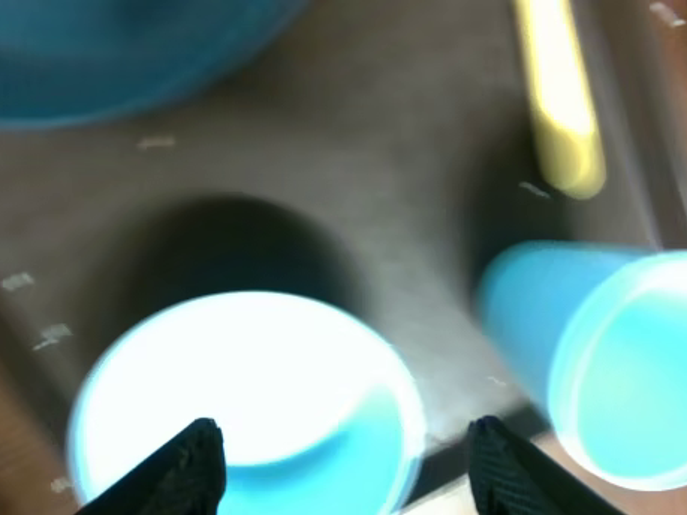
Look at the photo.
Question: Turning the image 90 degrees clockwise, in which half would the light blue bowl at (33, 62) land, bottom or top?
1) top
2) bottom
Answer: 1)

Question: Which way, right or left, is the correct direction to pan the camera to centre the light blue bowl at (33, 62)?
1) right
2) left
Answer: 2)

